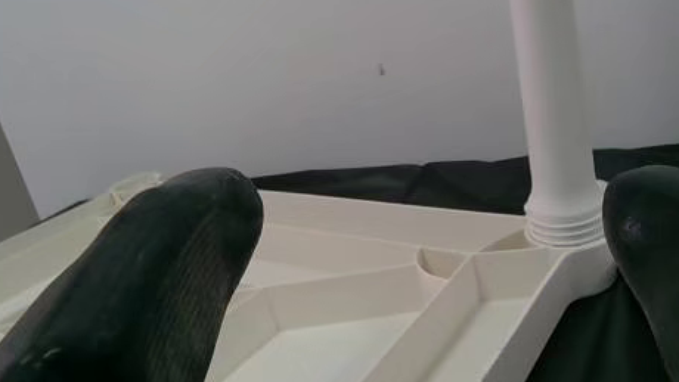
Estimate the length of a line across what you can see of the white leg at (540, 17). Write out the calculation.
True size ≈ 3.2 cm
Opposite edges: (512, 20), (574, 14)
Apparent size = √((574 - 512)² + (20 - 14)²) = 62 px
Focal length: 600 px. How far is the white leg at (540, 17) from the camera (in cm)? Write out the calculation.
Depth = focal length · true size / apparent size = 600 · 3.2 / 62 = 31.0 cm
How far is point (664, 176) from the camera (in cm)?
9.1
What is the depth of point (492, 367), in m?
0.258
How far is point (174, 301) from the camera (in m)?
0.067
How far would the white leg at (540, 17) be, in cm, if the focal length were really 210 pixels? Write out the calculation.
Depth = focal length · true size / apparent size = 210 · 3.2 / 62 = 10.8 cm
